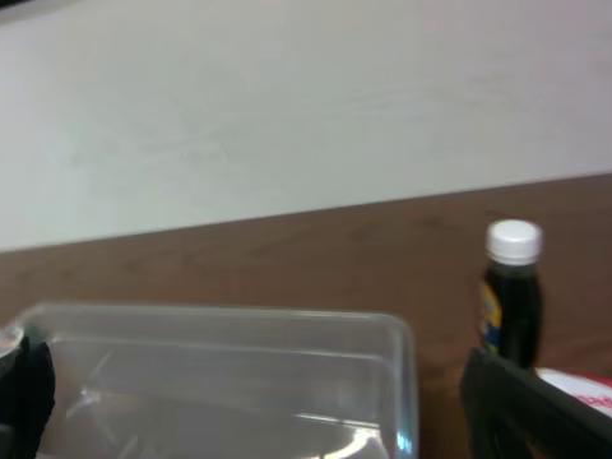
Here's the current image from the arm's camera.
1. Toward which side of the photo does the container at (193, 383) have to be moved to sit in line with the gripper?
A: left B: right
B
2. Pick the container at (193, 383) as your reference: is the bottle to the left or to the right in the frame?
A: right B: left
A
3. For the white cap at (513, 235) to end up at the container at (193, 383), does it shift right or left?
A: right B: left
B
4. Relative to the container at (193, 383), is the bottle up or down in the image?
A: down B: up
B
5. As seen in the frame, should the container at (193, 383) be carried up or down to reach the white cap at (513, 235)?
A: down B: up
B
